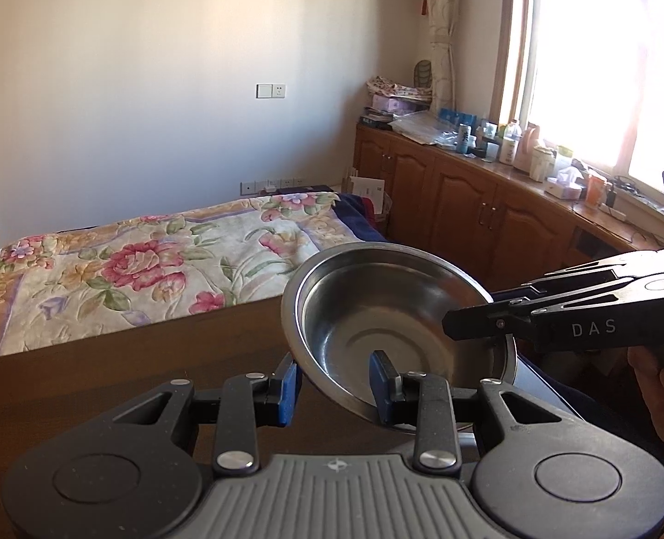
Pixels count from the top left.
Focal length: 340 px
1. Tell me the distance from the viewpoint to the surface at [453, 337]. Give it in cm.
approx. 17.9 cm
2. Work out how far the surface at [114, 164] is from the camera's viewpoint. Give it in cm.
approx. 151.5 cm
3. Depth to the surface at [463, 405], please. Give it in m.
approx. 0.091 m
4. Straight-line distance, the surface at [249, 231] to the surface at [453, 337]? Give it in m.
approx. 0.993 m
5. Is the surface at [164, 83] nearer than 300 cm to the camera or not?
yes
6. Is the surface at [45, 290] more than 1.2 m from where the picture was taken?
no
